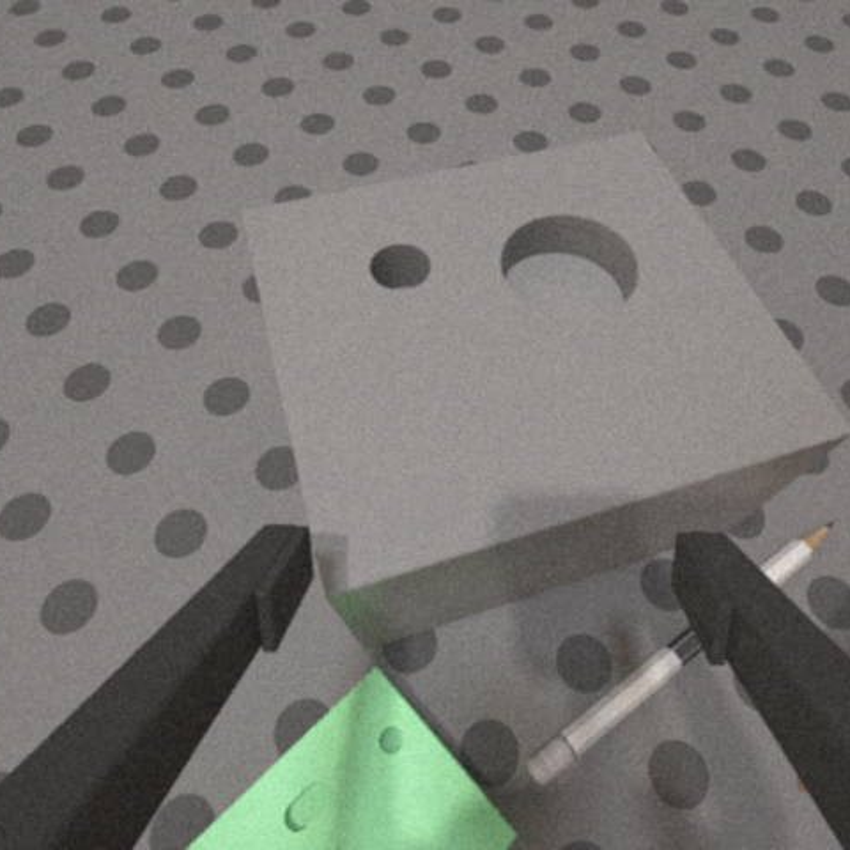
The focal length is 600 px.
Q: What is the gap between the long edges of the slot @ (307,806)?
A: ~0.007 metres
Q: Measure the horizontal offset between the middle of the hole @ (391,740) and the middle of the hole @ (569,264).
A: ~0.128 metres
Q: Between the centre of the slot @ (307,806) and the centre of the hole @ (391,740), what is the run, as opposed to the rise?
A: ~0.026 metres
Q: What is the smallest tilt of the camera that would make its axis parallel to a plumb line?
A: ~29 deg
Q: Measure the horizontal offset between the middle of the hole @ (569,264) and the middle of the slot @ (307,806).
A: ~0.152 metres
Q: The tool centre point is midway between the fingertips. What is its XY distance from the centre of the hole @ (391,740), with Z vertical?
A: ~0.037 metres
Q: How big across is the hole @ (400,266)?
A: ~0.017 metres
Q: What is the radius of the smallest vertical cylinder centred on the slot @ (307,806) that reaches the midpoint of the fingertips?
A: ~0.063 metres
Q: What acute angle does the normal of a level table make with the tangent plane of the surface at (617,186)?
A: ~90 deg
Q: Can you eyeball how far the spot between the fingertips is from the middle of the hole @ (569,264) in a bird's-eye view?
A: ~0.094 metres
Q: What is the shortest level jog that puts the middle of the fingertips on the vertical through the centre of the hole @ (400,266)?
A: ~0.091 metres
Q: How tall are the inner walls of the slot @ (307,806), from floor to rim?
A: ~0.005 metres
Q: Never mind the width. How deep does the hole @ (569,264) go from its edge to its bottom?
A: ~0.016 metres
